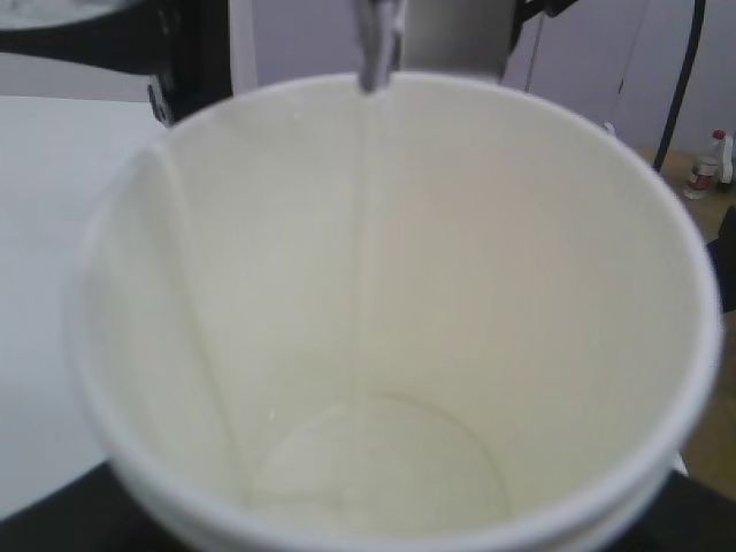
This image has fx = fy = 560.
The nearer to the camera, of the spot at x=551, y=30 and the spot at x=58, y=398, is the spot at x=58, y=398.
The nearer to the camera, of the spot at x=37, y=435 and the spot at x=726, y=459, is the spot at x=37, y=435.
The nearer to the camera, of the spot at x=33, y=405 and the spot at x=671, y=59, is the spot at x=33, y=405.
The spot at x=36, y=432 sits 25.1 centimetres from the camera.
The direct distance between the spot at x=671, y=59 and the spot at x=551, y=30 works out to 29.3 centimetres.
